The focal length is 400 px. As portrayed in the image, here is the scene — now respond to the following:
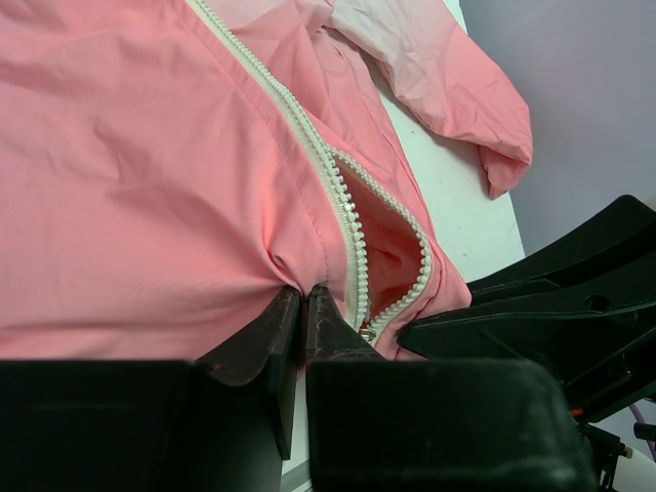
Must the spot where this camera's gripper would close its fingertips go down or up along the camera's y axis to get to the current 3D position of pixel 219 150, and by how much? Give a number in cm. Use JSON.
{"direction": "up", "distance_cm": 6.2}

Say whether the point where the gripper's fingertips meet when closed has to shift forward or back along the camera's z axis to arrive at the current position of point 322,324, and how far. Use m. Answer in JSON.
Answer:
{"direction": "back", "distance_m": 0.047}

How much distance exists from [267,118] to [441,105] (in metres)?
0.40

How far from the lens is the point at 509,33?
0.62 m

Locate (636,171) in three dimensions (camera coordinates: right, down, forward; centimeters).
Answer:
(42.6, -10.6, 53.7)

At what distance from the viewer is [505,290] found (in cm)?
17.8

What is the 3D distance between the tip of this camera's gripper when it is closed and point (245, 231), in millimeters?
38

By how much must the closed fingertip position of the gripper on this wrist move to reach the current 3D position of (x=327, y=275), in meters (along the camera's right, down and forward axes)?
(0.008, -0.007, -0.001)

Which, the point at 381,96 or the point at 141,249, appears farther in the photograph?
the point at 381,96

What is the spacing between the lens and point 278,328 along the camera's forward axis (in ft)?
0.33

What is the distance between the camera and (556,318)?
0.538ft

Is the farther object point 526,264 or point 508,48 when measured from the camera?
point 508,48

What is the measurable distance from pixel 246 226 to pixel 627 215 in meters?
0.17

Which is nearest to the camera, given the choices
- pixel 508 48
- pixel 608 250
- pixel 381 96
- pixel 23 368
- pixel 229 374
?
pixel 23 368

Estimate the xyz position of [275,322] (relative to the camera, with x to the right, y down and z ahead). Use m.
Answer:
(-0.012, 0.019, 0.104)

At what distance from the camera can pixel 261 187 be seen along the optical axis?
16.8 centimetres

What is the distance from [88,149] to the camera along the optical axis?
0.638ft

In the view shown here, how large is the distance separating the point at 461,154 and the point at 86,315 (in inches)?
20.38

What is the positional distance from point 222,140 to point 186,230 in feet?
0.14

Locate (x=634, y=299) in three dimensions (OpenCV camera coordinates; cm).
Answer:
(12.2, 1.9, 15.5)

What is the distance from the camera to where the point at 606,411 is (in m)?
0.18

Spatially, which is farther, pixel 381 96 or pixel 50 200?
pixel 381 96

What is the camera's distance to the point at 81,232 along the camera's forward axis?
0.598ft

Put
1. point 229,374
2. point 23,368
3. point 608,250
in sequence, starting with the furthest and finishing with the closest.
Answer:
point 608,250 → point 229,374 → point 23,368

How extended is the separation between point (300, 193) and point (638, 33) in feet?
1.95

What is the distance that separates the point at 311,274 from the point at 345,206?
0.03 m

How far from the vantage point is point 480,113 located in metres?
0.52
